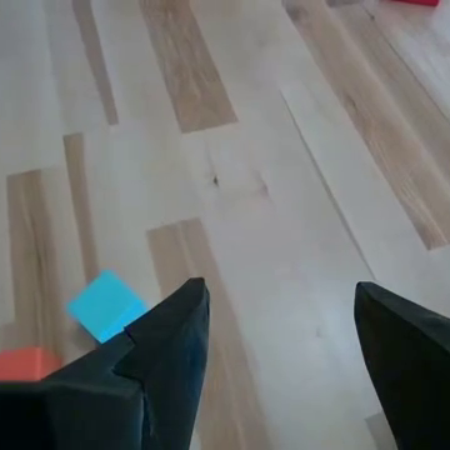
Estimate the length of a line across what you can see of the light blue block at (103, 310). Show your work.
Actual size ≈ 3.0 cm
Endpoints: (85, 328), (128, 288)
Apparent size = sqrt((128 - 85)^2 + (328 - 288)^2) = 59 px
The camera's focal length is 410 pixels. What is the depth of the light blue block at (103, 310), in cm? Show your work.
Distance = focal length * actual size / apparent size = 410 * 3.0 / 59 = 20.8 cm
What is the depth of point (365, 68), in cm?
36.1
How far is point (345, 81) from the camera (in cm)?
35.2
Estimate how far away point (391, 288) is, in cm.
26.0
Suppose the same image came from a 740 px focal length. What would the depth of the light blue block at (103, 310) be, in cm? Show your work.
Distance = focal length * actual size / apparent size = 740 * 3.0 / 59 = 37.6 cm
